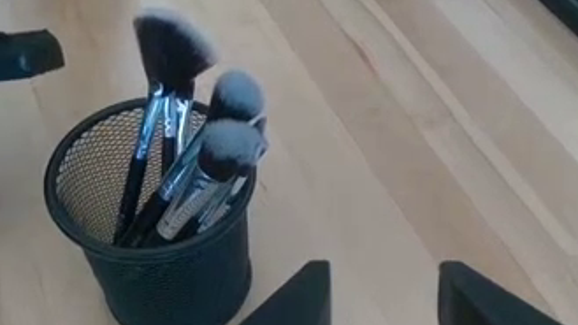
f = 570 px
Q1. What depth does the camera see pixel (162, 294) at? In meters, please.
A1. roughly 0.267 m

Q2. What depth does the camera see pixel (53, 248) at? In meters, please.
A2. roughly 0.352 m

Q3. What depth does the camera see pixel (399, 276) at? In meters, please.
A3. roughly 0.344 m

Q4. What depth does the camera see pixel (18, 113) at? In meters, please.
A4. roughly 0.426 m

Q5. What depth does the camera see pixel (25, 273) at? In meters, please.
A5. roughly 0.341 m

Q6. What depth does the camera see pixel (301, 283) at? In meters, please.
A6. roughly 0.092 m

